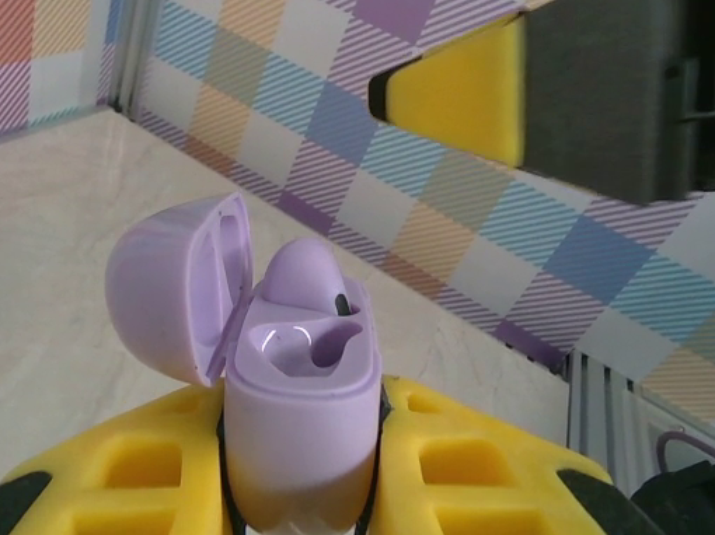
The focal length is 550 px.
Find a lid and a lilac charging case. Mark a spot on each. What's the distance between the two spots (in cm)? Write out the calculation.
Lid: pixel (180, 271), depth ≈ 6.7 cm
Lilac charging case: pixel (292, 345), depth ≈ 7.6 cm
Difference in the image plane ≈ 1.8 cm
Depth difference = 7.6 - 6.7 = 0.9 cm
Total distance = sqrt(difference in the image plane^2 + depth difference^2) = sqrt(1.8^2 + 0.9^2) = 2.0 cm
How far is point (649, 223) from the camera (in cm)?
61.1
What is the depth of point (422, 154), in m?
0.698
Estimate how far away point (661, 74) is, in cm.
12.9
